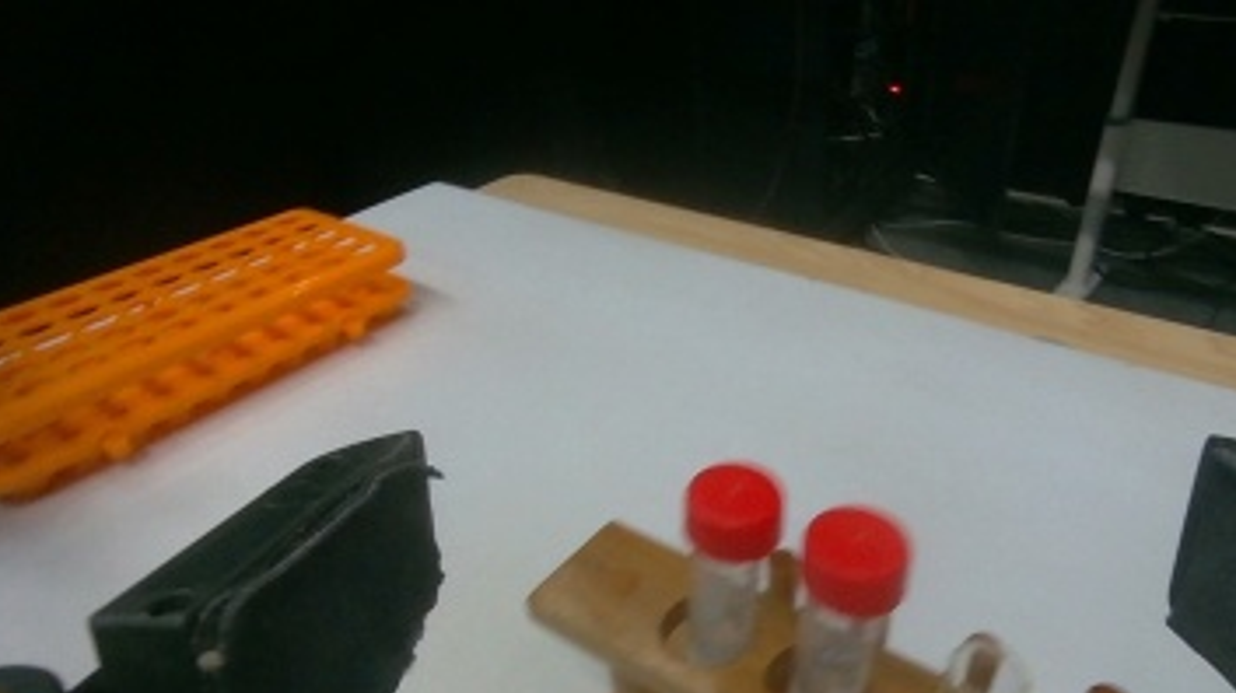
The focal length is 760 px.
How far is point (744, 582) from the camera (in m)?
0.16
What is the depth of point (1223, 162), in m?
1.47
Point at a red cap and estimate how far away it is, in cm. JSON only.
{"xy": [856, 551], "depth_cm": 14.2}
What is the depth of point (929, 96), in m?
2.06
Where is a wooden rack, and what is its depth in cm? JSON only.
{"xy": [607, 603], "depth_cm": 19.2}
